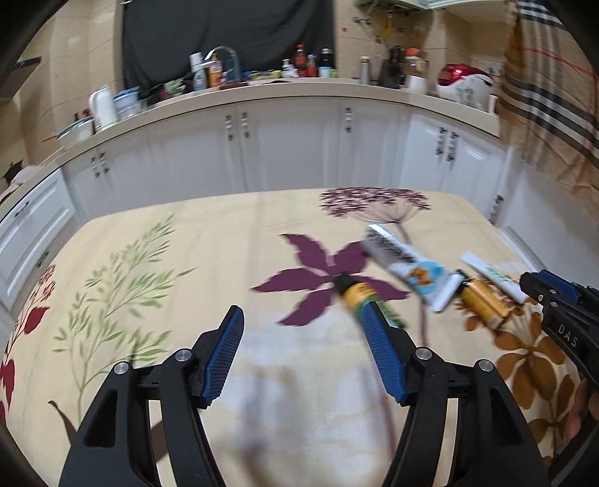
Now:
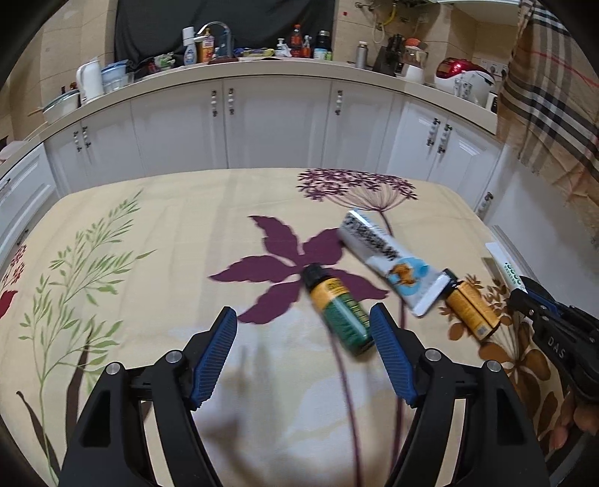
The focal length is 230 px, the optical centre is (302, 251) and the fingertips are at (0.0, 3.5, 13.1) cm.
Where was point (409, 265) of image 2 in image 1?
[426, 267]
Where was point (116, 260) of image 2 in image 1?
[158, 277]
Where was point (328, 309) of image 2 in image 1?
[360, 309]
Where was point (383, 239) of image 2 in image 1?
[401, 247]
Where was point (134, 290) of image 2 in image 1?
[179, 303]
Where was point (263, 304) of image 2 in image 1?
[302, 308]
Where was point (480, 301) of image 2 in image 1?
[491, 296]
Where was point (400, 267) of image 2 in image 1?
[418, 270]
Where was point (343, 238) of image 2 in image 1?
[366, 249]
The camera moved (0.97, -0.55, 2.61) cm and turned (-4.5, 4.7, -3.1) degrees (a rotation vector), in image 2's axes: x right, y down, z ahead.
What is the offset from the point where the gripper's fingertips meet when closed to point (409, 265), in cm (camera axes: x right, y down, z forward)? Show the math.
Match in image 1: (426, 267)
Lens distortion: too large to triangulate
Depth ≈ 16.2 cm
Right of the camera ≈ 8.2 cm
Down from the camera ≈ 1.0 cm
From the fingertips = (right, down, depth) - fingertips = (8.2, 1.0, 16.2) - (0.0, 3.5, 13.1) = (8.2, -2.5, 3.1) cm
Would the fingertips close on that exact spot? no
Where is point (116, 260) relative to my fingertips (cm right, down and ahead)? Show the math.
Match in image 1: (158, 277)
Lens distortion: too large to triangulate
Depth ≈ 17.0 cm
Right of the camera ≈ -18.2 cm
Down from the camera ≈ 0.9 cm
From the fingertips = (right, down, depth) - fingertips = (-18.2, 0.9, 17.0) - (0.0, 3.5, 13.1) = (-18.2, -2.6, 3.9) cm
Would the fingertips close on that exact spot? no
